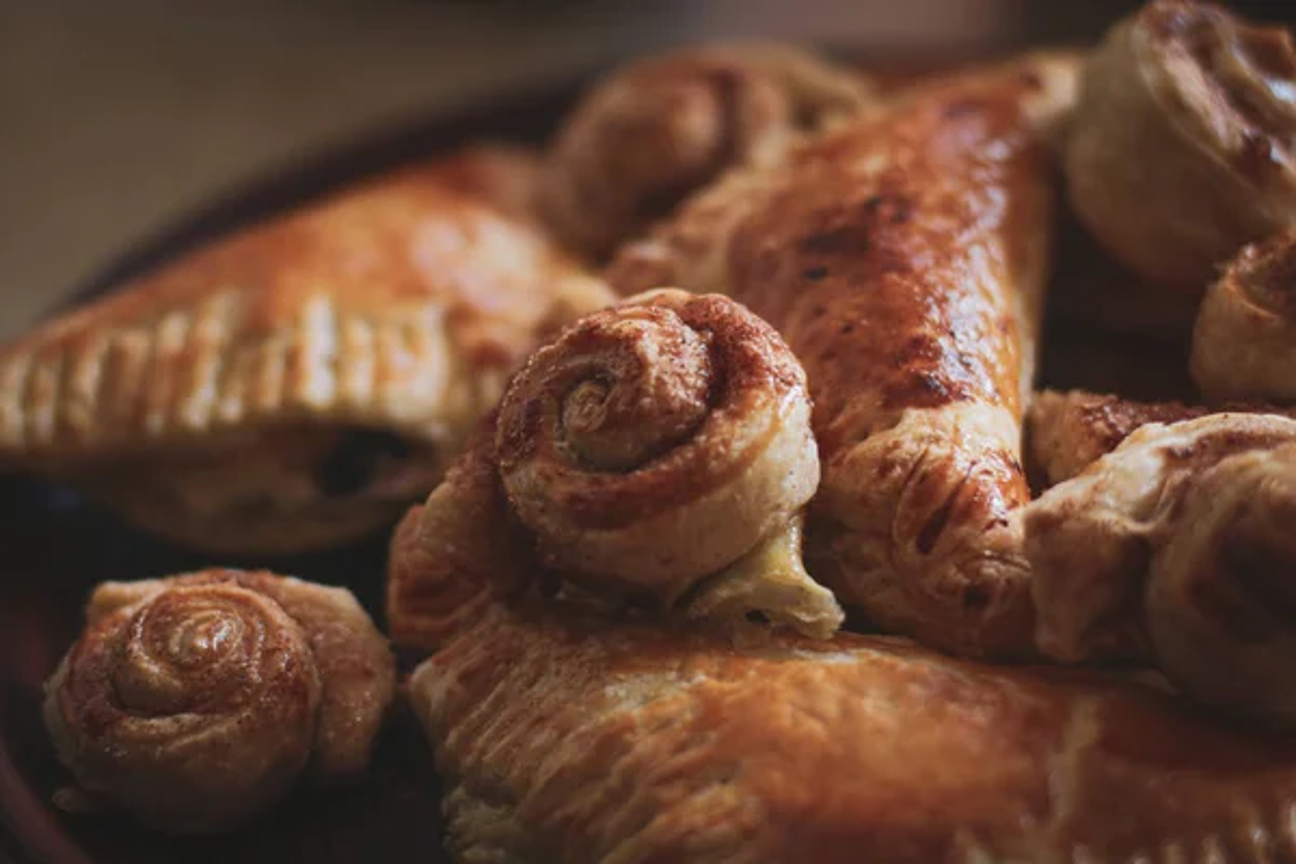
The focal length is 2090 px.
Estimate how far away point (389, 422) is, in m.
0.362
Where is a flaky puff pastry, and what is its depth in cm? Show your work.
Pixel: (901, 335)
Edges: (884, 111), (932, 642)
Apparent size = √((932 - 884)² + (642 - 111)²) = 533 px
True size ≈ 8.0 cm
Depth = focal length × true size / apparent size = 2090 × 8.0 / 533 = 31.4 cm
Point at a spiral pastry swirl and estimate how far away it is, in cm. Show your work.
Pixel: (214, 696)
Edges: (46, 722), (392, 662)
Apparent size = √((392 - 46)² + (722 - 662)²) = 351 px
True size ≈ 4.8 cm
Depth = focal length × true size / apparent size = 2090 × 4.8 / 351 = 28.6 cm
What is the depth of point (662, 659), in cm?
28.0
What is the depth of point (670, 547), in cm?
26.8
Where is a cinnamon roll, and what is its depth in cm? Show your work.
Pixel: (636, 476)
Edges: (394, 558), (808, 415)
Apparent size = √((808 - 394)² + (558 - 415)²) = 438 px
True size ≈ 5.7 cm
Depth = focal length × true size / apparent size = 2090 × 5.7 / 438 = 27.2 cm
